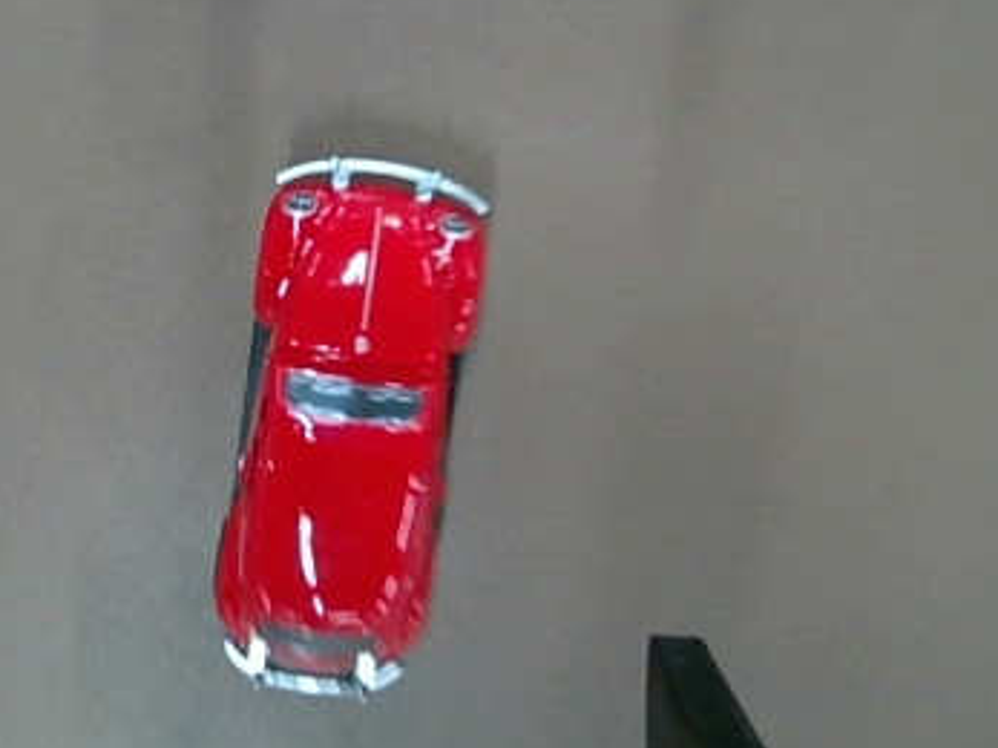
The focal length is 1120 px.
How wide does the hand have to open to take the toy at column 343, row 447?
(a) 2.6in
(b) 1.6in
b
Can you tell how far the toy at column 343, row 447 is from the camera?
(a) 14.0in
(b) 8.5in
b
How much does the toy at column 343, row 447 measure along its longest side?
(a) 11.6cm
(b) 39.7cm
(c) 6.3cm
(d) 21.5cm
a
